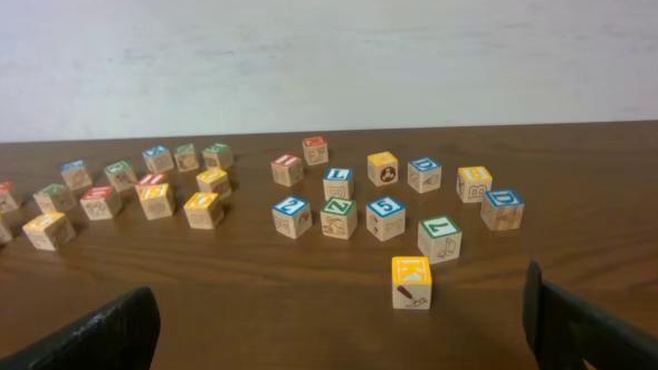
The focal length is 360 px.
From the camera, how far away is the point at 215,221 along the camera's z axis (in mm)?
413

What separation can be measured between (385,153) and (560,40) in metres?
0.318

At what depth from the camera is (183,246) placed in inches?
15.44

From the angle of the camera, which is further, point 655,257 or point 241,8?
point 241,8

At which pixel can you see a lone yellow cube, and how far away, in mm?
[411,280], 282 mm

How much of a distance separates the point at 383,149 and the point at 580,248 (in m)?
0.288

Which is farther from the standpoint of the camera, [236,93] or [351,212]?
[236,93]

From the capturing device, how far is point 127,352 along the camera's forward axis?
0.079m

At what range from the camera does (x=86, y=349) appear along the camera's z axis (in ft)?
0.227

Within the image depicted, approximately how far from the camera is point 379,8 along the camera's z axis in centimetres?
52.2

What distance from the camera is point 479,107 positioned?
1.908 ft

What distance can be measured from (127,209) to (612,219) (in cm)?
56.1

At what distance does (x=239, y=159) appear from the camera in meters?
0.563

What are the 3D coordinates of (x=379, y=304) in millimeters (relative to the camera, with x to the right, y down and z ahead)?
(42, 100, 302)

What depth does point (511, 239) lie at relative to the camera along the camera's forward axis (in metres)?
0.355

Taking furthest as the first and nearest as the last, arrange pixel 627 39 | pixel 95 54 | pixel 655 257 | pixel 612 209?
pixel 95 54
pixel 627 39
pixel 612 209
pixel 655 257

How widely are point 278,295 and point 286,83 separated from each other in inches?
14.99

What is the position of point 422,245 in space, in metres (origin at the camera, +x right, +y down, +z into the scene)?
(0.090, 0.058, 0.344)
